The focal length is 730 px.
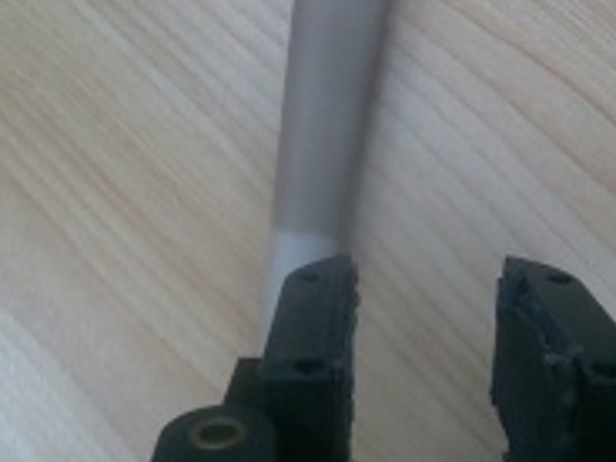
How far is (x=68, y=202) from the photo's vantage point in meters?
0.18

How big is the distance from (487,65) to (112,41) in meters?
0.10

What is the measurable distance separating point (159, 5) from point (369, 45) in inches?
2.22

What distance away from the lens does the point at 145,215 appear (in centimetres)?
17.7

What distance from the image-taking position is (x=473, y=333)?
0.16 metres

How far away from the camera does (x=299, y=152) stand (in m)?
0.18

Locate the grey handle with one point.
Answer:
[336, 102]

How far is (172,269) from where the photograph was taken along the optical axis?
0.17 meters

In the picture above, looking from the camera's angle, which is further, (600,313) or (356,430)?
(356,430)

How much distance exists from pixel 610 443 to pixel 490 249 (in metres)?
0.10

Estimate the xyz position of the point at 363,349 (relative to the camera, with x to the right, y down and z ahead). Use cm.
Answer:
(1.3, 2.7, 16.4)

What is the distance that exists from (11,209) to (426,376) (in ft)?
0.35

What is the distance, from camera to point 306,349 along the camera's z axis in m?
0.08

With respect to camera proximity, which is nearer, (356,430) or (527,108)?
(356,430)

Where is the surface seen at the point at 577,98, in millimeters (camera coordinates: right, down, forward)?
(69, -33, 184)

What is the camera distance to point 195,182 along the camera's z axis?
180 millimetres

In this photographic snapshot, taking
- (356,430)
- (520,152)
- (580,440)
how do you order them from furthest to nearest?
1. (520,152)
2. (356,430)
3. (580,440)

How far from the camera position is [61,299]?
17.1 centimetres
